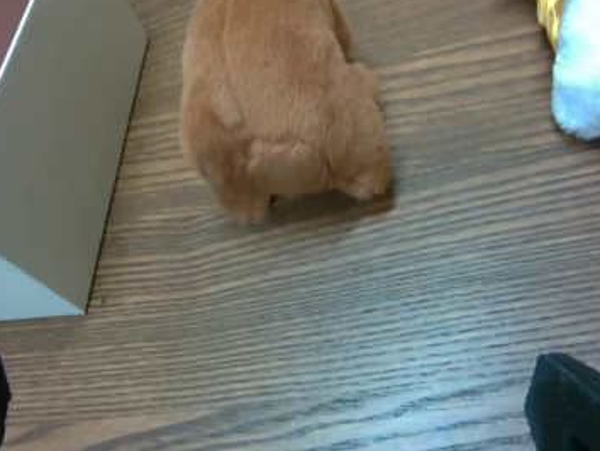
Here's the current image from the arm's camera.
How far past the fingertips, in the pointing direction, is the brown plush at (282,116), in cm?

About 12.5 centimetres.

